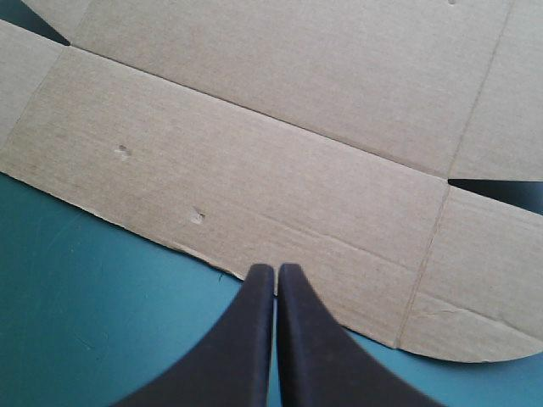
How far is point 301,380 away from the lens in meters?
0.066

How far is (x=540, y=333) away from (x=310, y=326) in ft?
0.552

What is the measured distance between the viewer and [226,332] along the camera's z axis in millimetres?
82

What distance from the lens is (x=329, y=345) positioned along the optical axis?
78mm

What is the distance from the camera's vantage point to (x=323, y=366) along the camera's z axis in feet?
0.232

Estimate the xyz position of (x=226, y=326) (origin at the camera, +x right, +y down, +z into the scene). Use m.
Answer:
(-0.009, 0.029, 0.084)

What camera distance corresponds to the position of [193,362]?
71mm

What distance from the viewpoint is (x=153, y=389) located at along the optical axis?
0.062m

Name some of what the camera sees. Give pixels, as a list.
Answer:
- flat lid (279, 143)

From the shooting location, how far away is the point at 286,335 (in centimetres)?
8.8

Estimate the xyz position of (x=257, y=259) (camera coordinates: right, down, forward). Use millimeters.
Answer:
(-7, 39, 214)

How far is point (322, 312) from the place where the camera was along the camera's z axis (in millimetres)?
91
